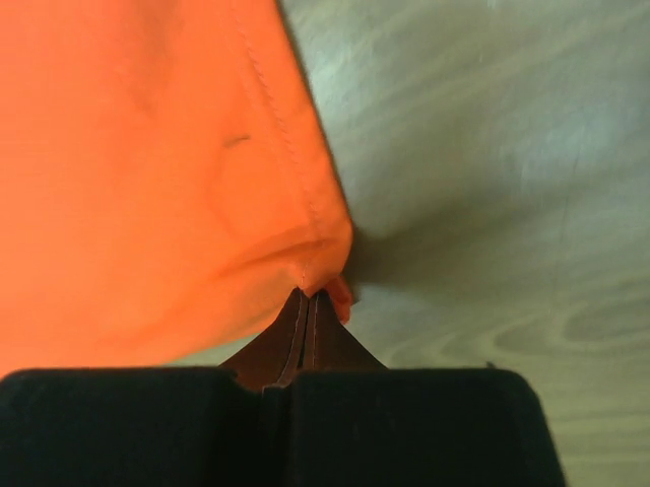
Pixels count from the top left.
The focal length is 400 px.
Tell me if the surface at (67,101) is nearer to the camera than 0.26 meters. yes
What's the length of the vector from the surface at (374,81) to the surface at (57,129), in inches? 5 inches
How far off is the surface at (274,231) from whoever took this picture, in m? 0.15 meters
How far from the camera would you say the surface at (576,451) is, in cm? 16 centimeters
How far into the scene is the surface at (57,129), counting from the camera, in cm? 16 centimeters
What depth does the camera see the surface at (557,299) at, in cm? 13 centimeters
